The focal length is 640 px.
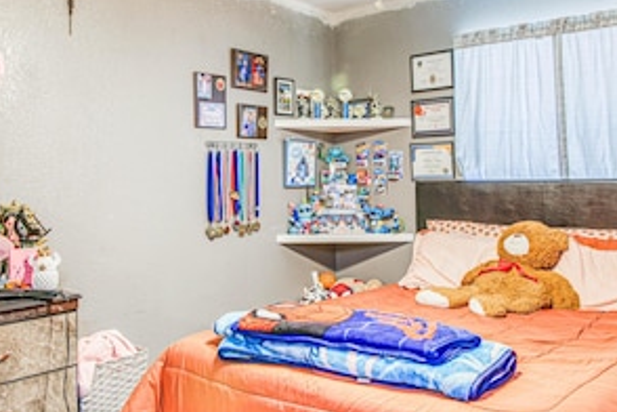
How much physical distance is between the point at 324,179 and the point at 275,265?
76cm

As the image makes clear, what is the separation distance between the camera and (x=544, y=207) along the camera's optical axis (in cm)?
377

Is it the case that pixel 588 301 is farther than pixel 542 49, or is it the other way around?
pixel 542 49

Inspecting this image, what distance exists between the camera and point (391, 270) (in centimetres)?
454

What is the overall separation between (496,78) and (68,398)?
3.00 meters

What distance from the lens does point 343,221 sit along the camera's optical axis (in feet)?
14.7

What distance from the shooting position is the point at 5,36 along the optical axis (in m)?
2.90

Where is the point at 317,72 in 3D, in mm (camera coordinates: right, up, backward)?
(67, 986, -4717)

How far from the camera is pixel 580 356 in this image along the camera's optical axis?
2.29m

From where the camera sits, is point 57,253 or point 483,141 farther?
point 483,141

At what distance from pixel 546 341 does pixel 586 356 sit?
259mm

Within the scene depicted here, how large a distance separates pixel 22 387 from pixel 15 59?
147 centimetres

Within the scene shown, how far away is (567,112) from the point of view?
3.75 m

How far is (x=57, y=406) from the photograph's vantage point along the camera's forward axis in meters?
2.56

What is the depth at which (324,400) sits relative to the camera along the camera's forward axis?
1945 mm

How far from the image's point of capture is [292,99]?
4446mm

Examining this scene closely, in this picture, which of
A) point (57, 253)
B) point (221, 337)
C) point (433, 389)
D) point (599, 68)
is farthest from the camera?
point (599, 68)

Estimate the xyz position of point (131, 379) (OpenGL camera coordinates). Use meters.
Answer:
(-0.82, -0.80, -2.97)

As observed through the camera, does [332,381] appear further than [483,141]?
No

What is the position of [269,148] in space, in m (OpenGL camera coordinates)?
(-0.26, 0.39, -4.30)

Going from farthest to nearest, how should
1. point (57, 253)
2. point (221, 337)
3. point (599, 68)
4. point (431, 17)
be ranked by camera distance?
point (431, 17), point (599, 68), point (57, 253), point (221, 337)

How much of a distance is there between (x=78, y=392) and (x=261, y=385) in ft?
3.49

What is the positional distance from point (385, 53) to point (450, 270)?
171 cm
